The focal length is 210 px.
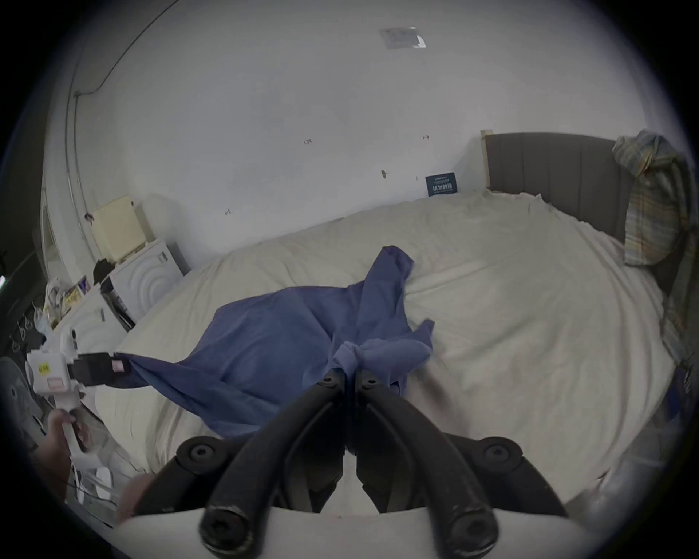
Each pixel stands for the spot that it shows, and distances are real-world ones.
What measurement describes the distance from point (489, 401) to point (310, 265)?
563mm

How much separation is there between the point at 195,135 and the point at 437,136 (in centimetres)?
143.8

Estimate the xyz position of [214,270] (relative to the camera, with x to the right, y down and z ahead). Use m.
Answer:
(-0.716, -0.048, 0.950)

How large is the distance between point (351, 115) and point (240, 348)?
1.106 meters

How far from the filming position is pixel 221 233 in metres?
1.211

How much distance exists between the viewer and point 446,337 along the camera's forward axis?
11.35 inches

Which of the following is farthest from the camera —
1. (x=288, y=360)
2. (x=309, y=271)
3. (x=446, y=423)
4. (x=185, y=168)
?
(x=185, y=168)

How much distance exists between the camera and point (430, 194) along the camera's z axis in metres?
1.027

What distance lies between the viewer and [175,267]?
3.898 ft

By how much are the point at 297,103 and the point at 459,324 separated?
119.7cm

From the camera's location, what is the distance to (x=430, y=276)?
16.49 inches

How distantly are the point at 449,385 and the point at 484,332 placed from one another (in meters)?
0.105

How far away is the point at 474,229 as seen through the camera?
0.524 metres

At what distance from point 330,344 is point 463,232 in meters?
0.490

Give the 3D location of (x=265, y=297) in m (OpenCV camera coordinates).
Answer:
(-0.214, 0.045, 0.499)

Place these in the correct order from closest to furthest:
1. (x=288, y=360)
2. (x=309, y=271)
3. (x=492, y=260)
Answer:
(x=288, y=360), (x=492, y=260), (x=309, y=271)

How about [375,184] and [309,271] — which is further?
[375,184]

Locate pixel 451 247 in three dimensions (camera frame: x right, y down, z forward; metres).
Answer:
(0.264, -0.084, 0.490)

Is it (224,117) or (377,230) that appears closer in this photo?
(377,230)

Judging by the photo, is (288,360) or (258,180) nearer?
(288,360)

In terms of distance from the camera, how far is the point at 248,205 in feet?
3.653

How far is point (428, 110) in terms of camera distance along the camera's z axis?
78.5 centimetres

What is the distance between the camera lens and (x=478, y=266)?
0.391m
